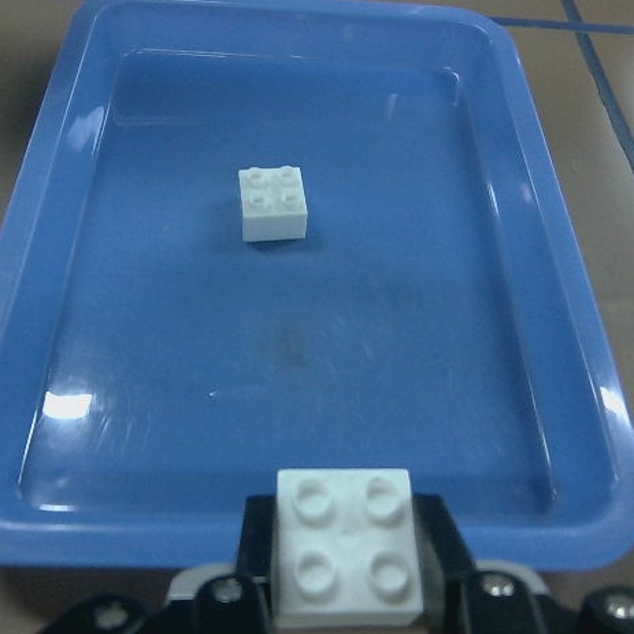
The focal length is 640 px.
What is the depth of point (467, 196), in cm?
35.4
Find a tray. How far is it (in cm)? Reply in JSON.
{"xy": [155, 360], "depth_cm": 28.5}
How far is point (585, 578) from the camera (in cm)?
24.5
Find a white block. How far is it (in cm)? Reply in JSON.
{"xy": [271, 192], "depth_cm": 32.0}
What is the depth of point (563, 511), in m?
0.249
